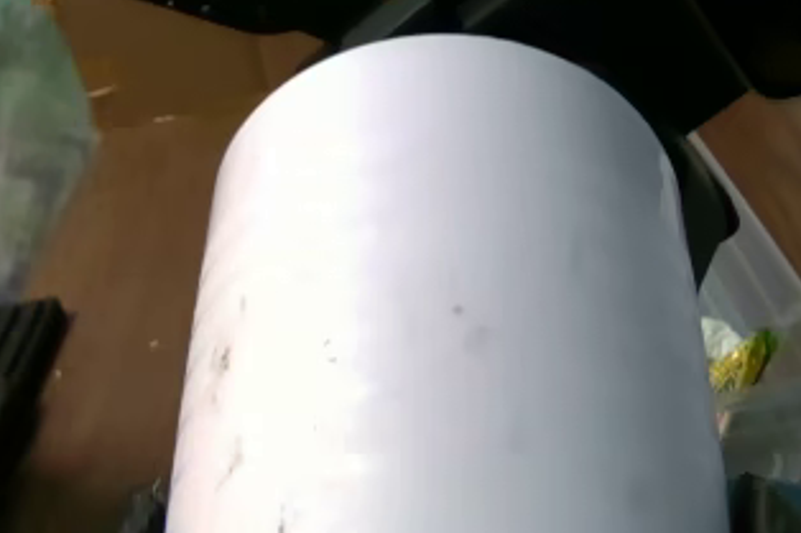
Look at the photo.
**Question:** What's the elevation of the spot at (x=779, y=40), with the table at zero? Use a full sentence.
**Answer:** The spot at (x=779, y=40) is 339 millimetres above the table.

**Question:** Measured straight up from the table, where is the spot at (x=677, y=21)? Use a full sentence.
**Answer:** Measured up from the table, the spot at (x=677, y=21) is at 340 millimetres.

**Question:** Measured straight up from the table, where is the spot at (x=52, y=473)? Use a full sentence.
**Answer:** Relative to the table, the height of the spot at (x=52, y=473) is 0 millimetres.

